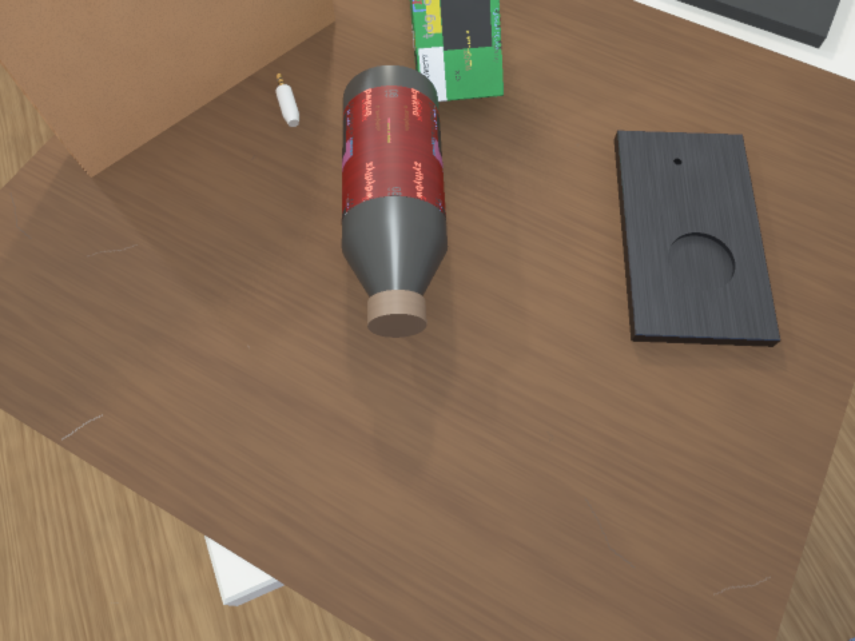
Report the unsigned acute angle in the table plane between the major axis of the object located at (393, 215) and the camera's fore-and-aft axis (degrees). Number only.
2
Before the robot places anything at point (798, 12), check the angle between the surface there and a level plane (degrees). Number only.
0
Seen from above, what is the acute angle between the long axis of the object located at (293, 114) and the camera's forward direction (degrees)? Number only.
17
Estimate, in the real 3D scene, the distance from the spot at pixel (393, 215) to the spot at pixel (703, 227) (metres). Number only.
0.18
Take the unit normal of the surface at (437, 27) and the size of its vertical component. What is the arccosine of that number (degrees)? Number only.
42
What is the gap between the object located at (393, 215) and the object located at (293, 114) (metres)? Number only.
0.04
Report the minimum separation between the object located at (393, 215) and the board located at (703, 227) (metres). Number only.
0.10
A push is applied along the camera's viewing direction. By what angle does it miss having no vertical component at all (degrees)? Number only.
66
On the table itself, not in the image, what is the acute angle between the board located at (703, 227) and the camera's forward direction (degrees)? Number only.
3
